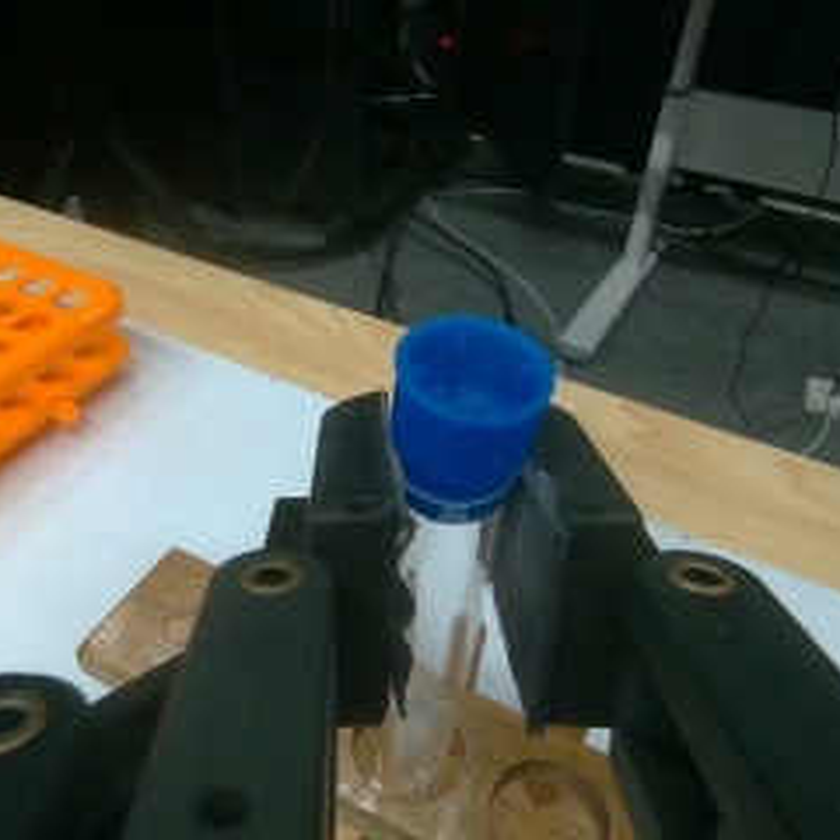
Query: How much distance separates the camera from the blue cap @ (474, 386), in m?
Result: 0.085m.
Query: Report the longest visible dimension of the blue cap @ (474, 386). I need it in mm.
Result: 23mm.
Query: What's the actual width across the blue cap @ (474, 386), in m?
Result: 0.016m.
